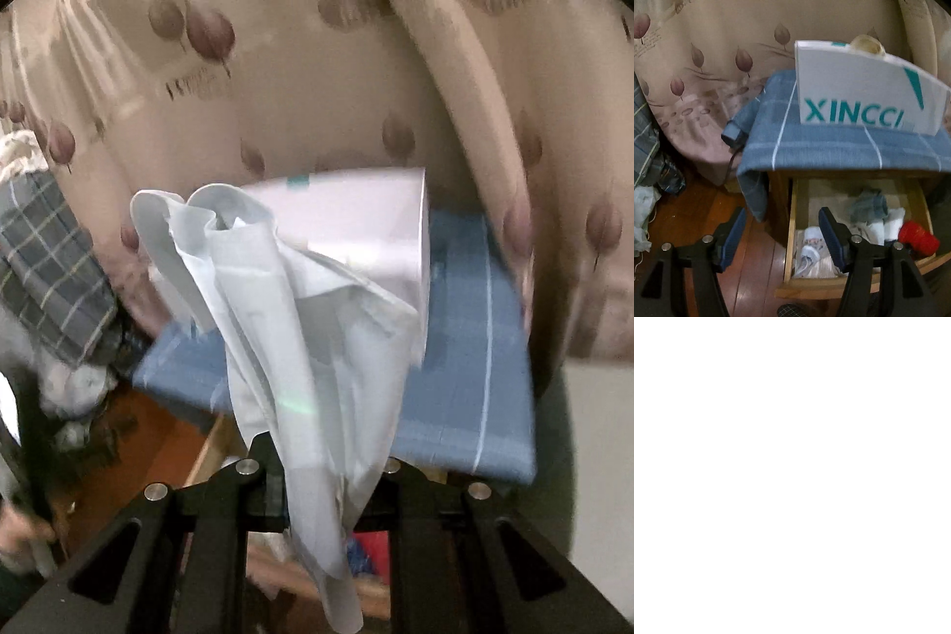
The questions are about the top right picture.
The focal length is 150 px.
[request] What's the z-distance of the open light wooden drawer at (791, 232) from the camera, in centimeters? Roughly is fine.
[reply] 26 cm
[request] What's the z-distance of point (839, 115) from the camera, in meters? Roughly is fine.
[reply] 0.20 m
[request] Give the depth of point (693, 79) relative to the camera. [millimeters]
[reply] 381 mm
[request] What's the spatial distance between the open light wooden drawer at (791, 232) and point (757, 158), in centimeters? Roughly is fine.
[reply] 17 cm
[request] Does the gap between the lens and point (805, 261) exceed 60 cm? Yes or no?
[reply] No
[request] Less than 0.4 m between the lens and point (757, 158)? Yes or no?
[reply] Yes
